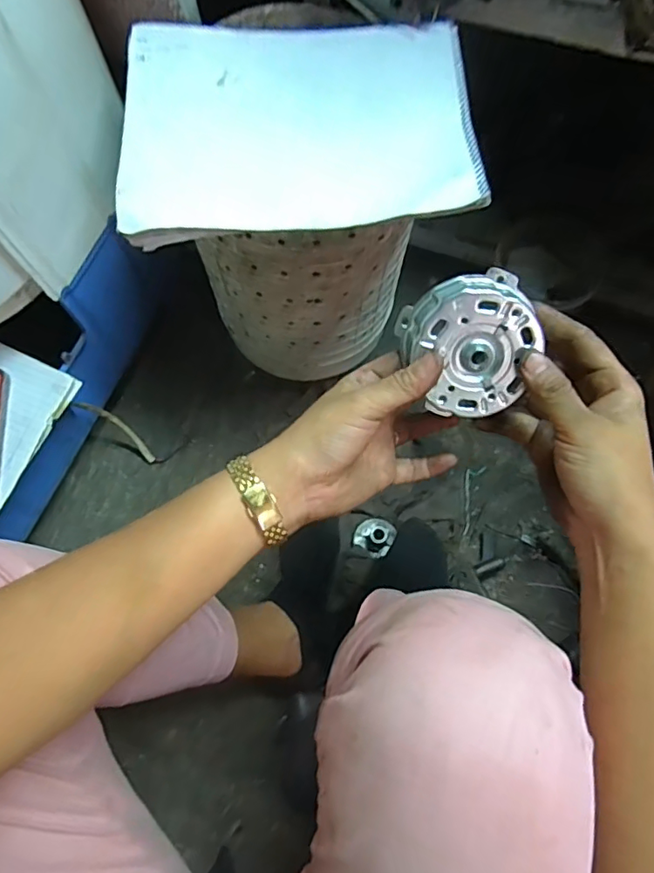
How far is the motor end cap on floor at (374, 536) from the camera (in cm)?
70.4
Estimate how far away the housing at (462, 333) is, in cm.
32.9
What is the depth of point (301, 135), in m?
0.467
